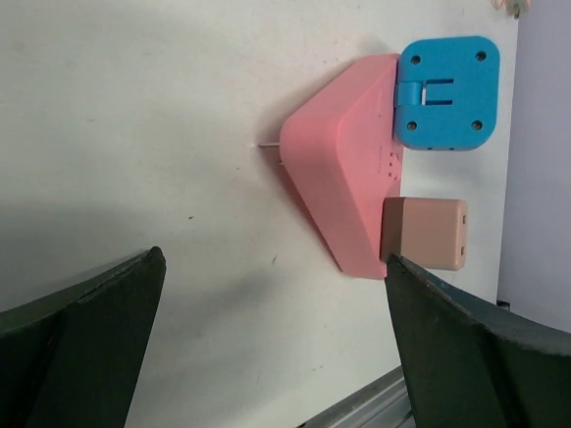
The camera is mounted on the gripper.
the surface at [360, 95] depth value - 19.6 cm
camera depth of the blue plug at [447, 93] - 22.5 cm
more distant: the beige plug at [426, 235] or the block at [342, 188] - the beige plug
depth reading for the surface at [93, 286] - 10.4 cm
